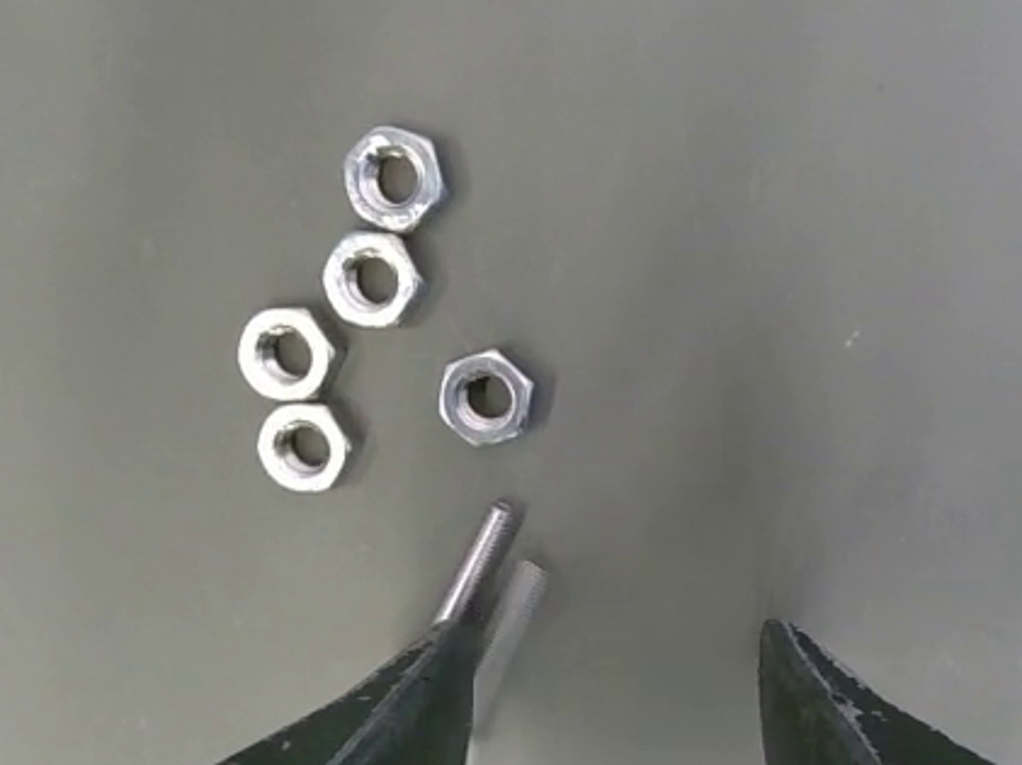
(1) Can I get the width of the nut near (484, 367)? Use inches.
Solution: 0.5 inches
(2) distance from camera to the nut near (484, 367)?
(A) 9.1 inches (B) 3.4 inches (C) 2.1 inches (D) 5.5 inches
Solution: D
